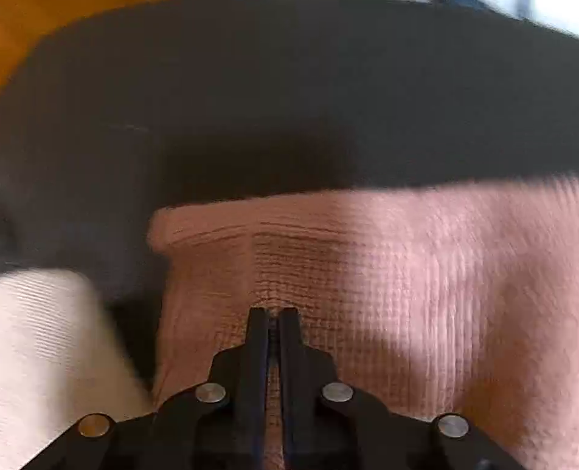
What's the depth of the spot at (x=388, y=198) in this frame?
~13.2 cm
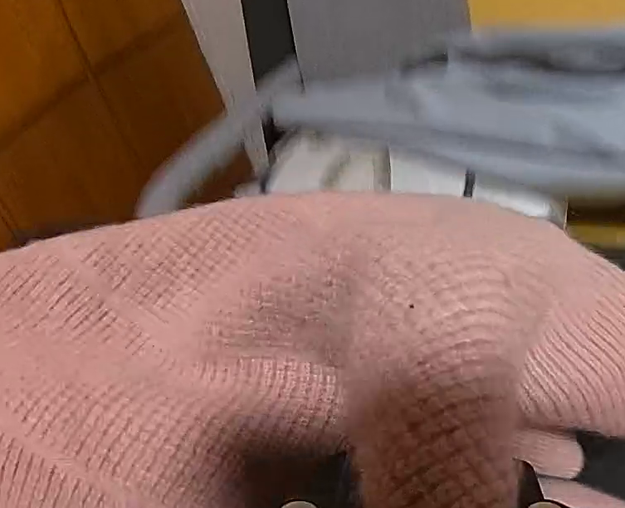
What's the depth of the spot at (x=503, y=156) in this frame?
~60.4 cm
